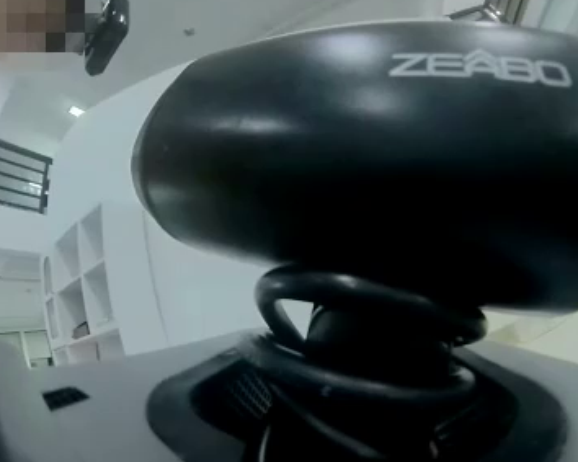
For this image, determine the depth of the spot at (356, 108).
5.2 centimeters
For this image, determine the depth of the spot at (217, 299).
121.9 centimeters
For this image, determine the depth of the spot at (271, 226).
7.2 centimeters
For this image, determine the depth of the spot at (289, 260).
7.9 centimeters
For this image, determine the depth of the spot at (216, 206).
7.9 centimeters
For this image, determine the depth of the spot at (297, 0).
315.3 centimeters
